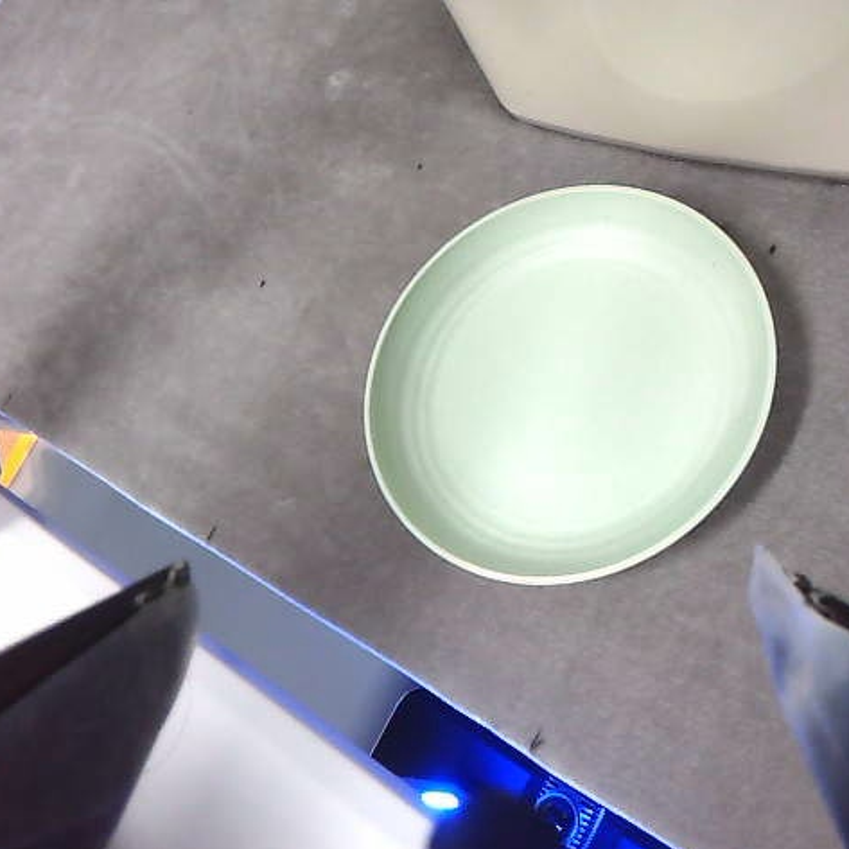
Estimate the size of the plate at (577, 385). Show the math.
Real size ≈ 20.0 cm
Edge pixels: (417, 539), (724, 232)
Size in the image = √((724 − 417)² + (539 − 232)²) = 434 px
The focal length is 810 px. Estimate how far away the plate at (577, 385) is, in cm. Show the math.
Distance = focal length × real size / size in the image = 810 × 20.0 / 434 = 37.3 cm
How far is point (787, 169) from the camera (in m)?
0.373
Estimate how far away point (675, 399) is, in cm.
37.5
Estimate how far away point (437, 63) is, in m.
0.507
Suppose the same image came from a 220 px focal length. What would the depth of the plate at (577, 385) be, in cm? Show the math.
Distance = focal length × real size / size in the image = 220 × 20.0 / 434 = 10.1 cm
